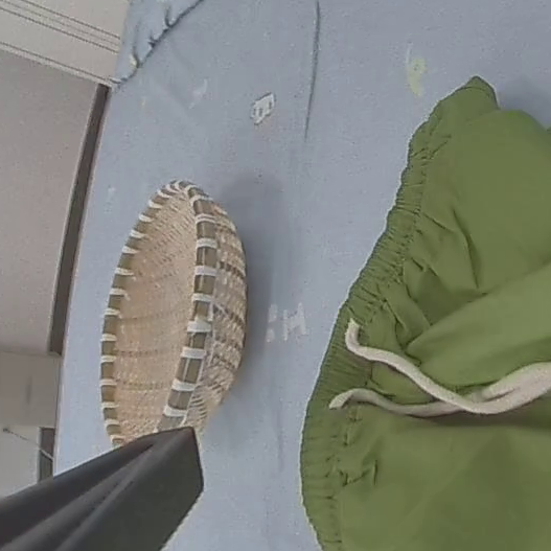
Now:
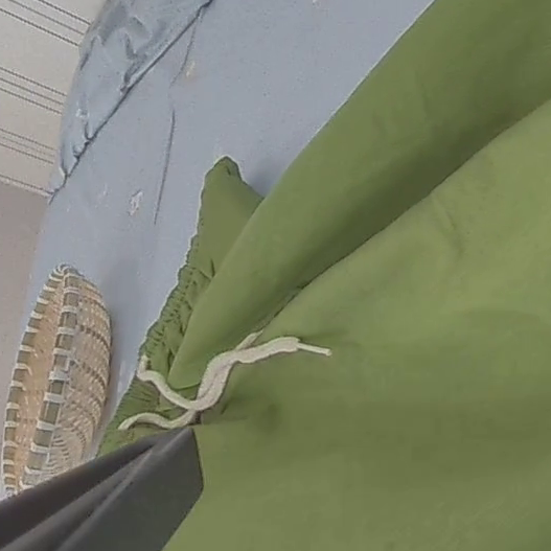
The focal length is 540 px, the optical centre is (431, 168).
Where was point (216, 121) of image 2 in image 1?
[405, 22]
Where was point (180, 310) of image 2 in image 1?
[402, 266]
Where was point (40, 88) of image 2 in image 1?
out of view
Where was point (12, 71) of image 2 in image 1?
out of view
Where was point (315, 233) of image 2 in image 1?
out of view
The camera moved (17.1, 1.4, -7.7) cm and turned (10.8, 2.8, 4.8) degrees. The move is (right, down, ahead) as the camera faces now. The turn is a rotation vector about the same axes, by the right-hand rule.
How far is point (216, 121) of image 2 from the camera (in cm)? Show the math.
In image 1: (405, 22)
Lens distortion: too large to triangulate
Depth ≈ 53.2 cm
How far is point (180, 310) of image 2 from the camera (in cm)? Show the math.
In image 1: (402, 266)
Lens distortion: too large to triangulate
Depth ≈ 39.7 cm
